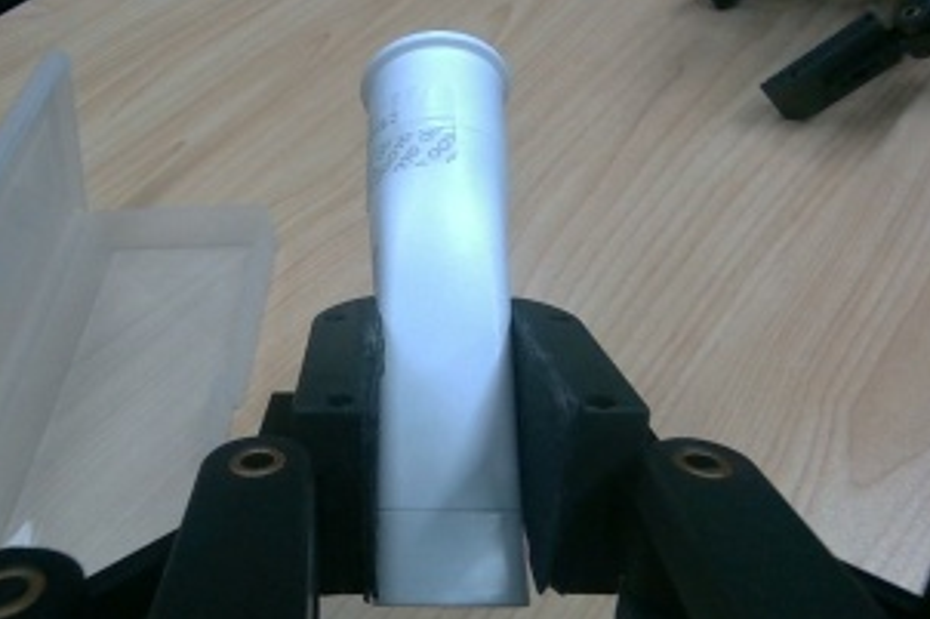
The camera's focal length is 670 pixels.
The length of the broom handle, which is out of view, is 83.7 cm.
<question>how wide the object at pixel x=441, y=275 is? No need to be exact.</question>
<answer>2 centimetres</answer>
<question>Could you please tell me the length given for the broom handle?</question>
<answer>83.7 cm</answer>
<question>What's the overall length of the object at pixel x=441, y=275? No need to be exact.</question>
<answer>9 centimetres</answer>
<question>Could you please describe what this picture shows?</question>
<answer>A black gripper holds a pale, shiny cylindrical tube above a light wood-grain surface, with an open translucent plastic container on the left and part of a black object at the upper right.</answer>
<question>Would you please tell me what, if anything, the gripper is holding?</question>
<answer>The gripper is holding a pale, shiny cylindrical tube with printed markings near the top.</answer>
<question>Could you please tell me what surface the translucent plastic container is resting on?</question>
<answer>A light wood-grain surface</answer>
